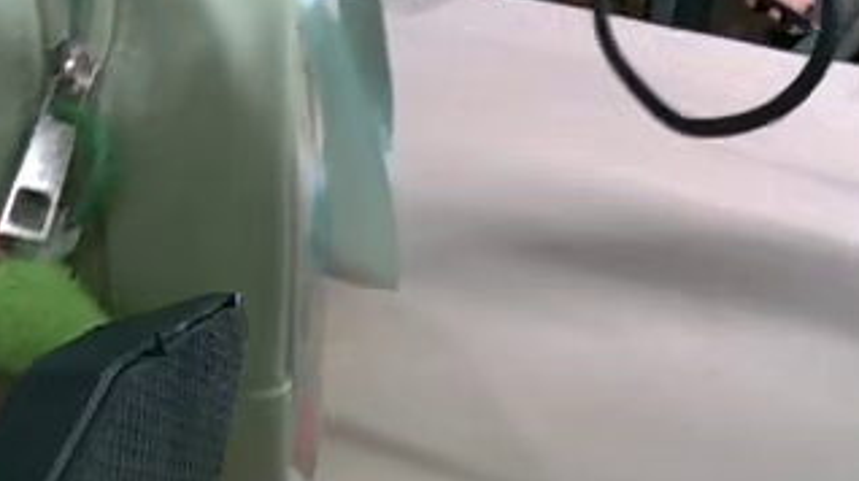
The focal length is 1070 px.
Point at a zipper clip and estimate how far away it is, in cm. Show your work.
Position in the image: (41, 171)
Edge pixels: (21, 242), (85, 49)
Size in the image = sqrt((85 - 21)^2 + (242 - 49)^2) = 203 px
Actual size: about 3.7 cm
Distance from the camera = focal length * actual size / size in the image = 1070 * 3.7 / 203 = 19.5 cm
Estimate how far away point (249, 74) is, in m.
0.19
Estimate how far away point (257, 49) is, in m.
0.19
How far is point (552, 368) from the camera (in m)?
0.36
